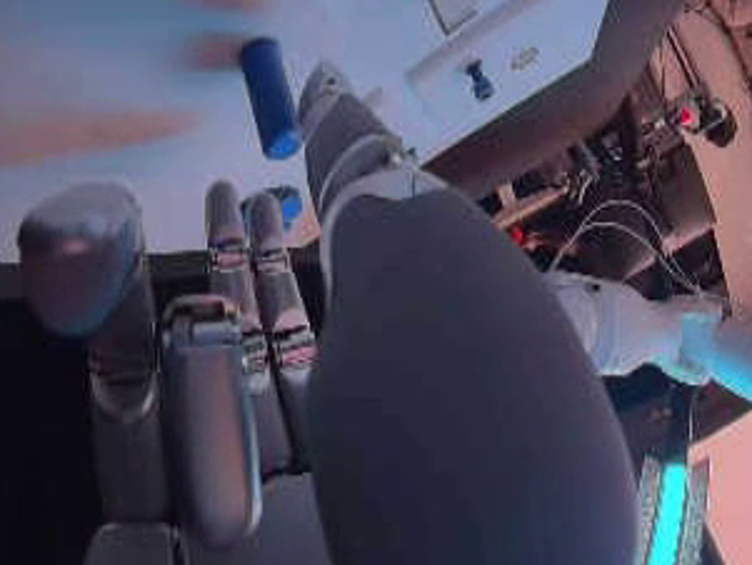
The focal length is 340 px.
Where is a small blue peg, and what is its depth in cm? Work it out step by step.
Pixel: (271, 96)
Edges: (254, 38), (286, 159)
Span in the image = √((286 - 254)² + (159 - 38)²) = 125 px
Physical span ≈ 4.5 cm
Depth = focal length × physical span / span in the image = 340 × 4.5 / 125 = 12.2 cm
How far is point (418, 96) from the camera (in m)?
0.217
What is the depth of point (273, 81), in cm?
11.5
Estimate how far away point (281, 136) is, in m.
0.113
